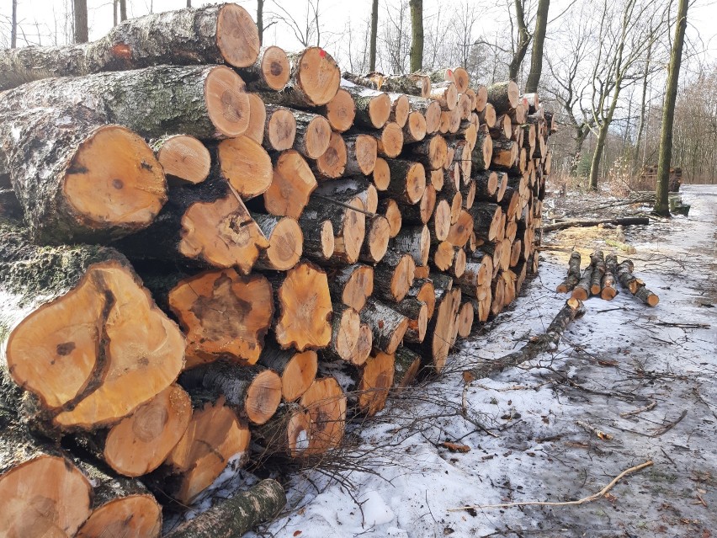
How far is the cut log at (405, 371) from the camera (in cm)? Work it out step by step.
Edge pixels: (402, 346), (398, 390)
Real size ~ 34.4 cm
Size in pixels = sqrt((402 - 398)**2 + (390 - 346)**2) = 44 px
Focal length ~ 470 px
Distance from the camera = focal length * real size / size in pixels = 470 * 34.4 / 44 = 367.5 cm
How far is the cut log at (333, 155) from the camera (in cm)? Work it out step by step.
Edge pixels: (343, 138), (318, 177)
Real size ~ 30.2 cm
Size in pixels = sqrt((343 - 318)**2 + (177 - 138)**2) = 46 px
Distance from the camera = focal length * real size / size in pixels = 470 * 30.2 / 46 = 308.6 cm
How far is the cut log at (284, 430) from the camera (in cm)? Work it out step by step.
Edge pixels: (251, 431), (309, 431)
Real size ~ 31.2 cm
Size in pixels = 309 - 251 = 58 px
Distance from the camera = focal length * real size / size in pixels = 470 * 31.2 / 58 = 252.8 cm
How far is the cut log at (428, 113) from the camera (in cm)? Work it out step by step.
Edge pixels: (411, 95), (434, 133)
Real size ~ 36.4 cm
Size in pixels = sqrt((434 - 411)**2 + (133 - 95)**2) = 44 px
Distance from the camera = focal length * real size / size in pixels = 470 * 36.4 / 44 = 388.8 cm
